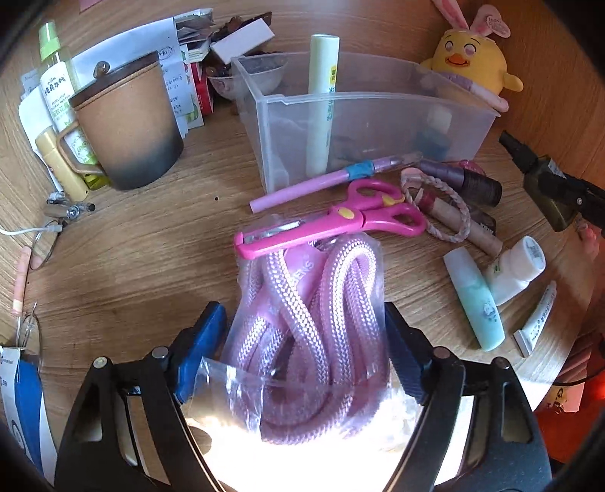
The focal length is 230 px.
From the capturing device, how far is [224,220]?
0.509 ft

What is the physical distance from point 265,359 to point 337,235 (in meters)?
0.068

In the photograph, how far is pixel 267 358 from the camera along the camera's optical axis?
0.290ft

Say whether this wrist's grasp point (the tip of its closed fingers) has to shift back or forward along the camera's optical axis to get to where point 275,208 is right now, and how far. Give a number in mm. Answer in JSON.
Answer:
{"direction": "forward", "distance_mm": 30}

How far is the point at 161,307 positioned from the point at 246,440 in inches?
3.59

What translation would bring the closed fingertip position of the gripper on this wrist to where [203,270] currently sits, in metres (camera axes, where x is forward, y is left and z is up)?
(0.003, 0.061, 0.019)

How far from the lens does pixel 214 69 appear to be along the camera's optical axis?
0.685ft

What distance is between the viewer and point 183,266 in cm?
13.5

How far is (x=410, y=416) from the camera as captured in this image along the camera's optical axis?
8.3 centimetres

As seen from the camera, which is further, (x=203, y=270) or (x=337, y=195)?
(x=337, y=195)

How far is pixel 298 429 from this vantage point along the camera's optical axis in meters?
0.068

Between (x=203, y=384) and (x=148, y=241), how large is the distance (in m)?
0.116

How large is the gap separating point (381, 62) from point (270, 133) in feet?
0.786

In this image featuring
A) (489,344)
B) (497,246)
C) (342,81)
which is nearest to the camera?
(489,344)

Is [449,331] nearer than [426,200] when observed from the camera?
Yes

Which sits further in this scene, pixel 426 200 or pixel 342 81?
pixel 342 81

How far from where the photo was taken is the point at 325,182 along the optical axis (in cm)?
15.4

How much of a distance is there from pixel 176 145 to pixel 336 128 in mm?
151

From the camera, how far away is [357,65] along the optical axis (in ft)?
0.734

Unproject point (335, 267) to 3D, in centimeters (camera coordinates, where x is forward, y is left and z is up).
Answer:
(10.4, -1.5, -1.0)

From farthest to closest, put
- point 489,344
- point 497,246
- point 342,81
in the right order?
point 342,81 → point 497,246 → point 489,344

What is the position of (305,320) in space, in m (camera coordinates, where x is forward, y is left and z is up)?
(0.092, -0.001, -0.031)

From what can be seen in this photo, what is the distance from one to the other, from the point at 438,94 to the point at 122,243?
38.6cm

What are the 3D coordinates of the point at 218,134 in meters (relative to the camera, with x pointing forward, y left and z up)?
(0.222, 0.092, 0.120)

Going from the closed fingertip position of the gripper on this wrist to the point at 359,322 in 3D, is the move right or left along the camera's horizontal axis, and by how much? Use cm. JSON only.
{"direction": "right", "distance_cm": 2.5}

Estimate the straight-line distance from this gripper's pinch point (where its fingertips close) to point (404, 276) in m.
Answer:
0.065

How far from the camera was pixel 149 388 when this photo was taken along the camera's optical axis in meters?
0.050
